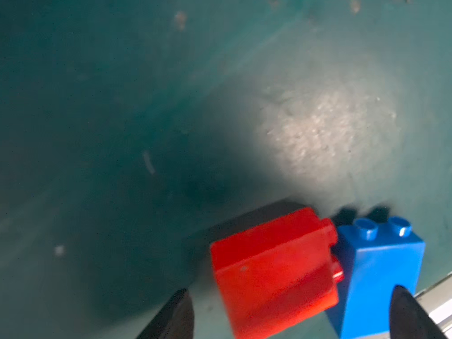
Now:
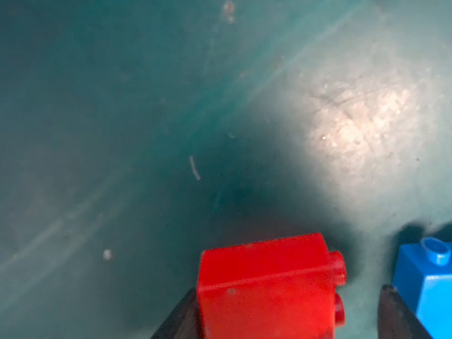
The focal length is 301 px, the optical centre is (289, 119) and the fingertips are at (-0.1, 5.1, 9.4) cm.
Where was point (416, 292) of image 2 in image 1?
[350, 264]
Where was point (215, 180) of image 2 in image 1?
[169, 173]
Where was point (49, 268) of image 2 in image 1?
out of view
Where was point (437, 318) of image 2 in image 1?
[368, 284]
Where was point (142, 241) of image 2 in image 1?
[97, 235]
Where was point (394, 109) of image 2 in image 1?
[327, 108]
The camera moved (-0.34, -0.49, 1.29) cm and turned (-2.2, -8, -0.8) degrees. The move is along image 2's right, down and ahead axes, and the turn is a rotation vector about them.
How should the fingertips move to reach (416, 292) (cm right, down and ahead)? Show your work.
Match in image 1: (350, 264)
Lens distortion: small
With the camera's turn undone = (350, 264) rotated by (2.2, 8, 0.8) degrees = (392, 256)
Parallax in y = 256 - 292 = -36 px
Pixels from centre = 256 - 119 = 137 px
Depth = (focal length · move down - pixels from centre · move ahead) / parallax = (301 · (-0.49) - 137 · 1.29) / (-36) = (-147.49 - 176.73) / (-36) = -324.22 / (-36) = 9.0 cm
Right of the camera ≈ 3.8 cm
Down from the camera ≈ 4.8 cm
Offset = (right, down, depth) - fingertips = (3.8, 4.8, 9.0) - (-0.1, 5.1, 9.4) = (3.9, -0.3, -0.4) cm
Between the fingers? maybe
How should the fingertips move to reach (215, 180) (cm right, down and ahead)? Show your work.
Match in image 1: (169, 173)
Lens distortion: small
With the camera's turn undone = (169, 173) rotated by (2.2, 8, 0.8) degrees = (215, 158)
Parallax in y = 158 - 180 = -22 px
Pixels from centre = 158 - 119 = 39 px
Depth = (focal length · move down - pixels from centre · move ahead) / parallax = (301 · (-0.49) - 39 · 1.29) / (-22) = (-147.49 - 50.31) / (-22) = -197.8 / (-22) = 9.0 cm
Right of the camera = (x - centre x) · depth / focal length = (215 - 289) · 9.0 / 301 = -2.2 cm
Down from the camera = (y - centre y) · depth / focal length = (180 - 119) · 9.0 / 301 = 1.8 cm
Offset = (right, down, depth) - fingertips = (-2.2, 1.8, 9.0) - (-0.1, 5.1, 9.4) = (-2.1, -3.3, -0.4) cm
Between the fingers? no
